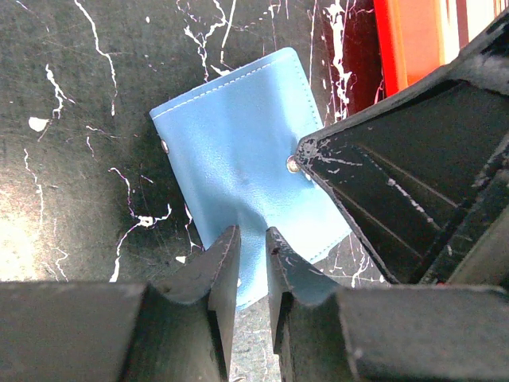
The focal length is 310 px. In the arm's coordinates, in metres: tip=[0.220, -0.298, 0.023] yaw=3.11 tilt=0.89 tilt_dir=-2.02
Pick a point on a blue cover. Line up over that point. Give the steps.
Blue cover: pixel (232, 131)
Spot straight below the gripper: (251, 234)
Offset right in the picture ≈ -0.012 m
Offset up in the picture ≈ 0.048 m
Picture right, in the arm's axes = (cos(yaw), sin(yaw)) = (cos(3.11), sin(3.11)) = (-1.000, 0.032)
Picture up, in the arm's axes = (-sin(yaw), cos(yaw)) = (-0.032, -1.000)
Move = offset right × picture right + offset up × picture up = -0.012 × (-1.000, 0.032) + 0.048 × (-0.032, -1.000) = (0.010, -0.048) m
New position = tip + move = (0.220, -0.298) + (0.010, -0.048) = (0.230, -0.346) m
Distance to move = √(0.010² + (-0.048)²) = 0.049 m
Lined up already (within 0.02 m)? 0.049 ≥ 0.02, so no
